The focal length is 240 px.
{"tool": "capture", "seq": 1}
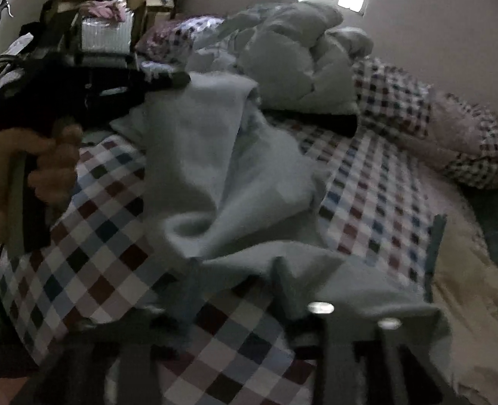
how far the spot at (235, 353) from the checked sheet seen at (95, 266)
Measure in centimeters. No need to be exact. about 16 cm
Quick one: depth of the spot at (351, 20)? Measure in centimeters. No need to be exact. about 89 cm
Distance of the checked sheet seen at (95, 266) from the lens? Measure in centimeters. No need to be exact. about 20 cm
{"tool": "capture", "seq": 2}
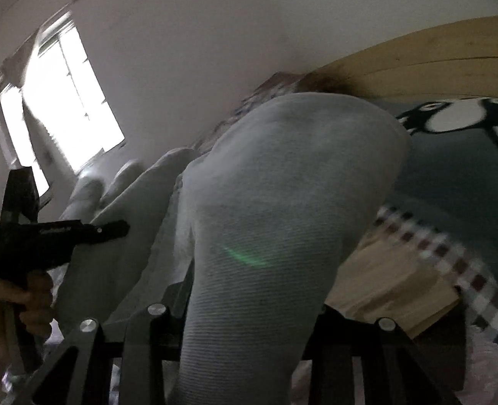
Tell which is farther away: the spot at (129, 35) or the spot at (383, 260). the spot at (129, 35)
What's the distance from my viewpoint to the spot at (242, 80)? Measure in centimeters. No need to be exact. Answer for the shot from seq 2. about 125 cm
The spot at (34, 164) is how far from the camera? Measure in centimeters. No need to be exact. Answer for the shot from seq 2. about 118 cm
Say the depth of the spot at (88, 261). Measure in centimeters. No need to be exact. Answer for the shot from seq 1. about 20 cm
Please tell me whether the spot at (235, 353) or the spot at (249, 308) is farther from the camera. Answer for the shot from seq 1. the spot at (249, 308)
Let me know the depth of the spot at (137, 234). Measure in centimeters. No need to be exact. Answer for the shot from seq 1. about 24 cm
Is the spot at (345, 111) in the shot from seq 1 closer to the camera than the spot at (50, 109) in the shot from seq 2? yes
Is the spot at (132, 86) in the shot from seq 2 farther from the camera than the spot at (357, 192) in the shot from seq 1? yes
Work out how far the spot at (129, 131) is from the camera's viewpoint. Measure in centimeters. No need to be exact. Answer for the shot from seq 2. about 122 cm
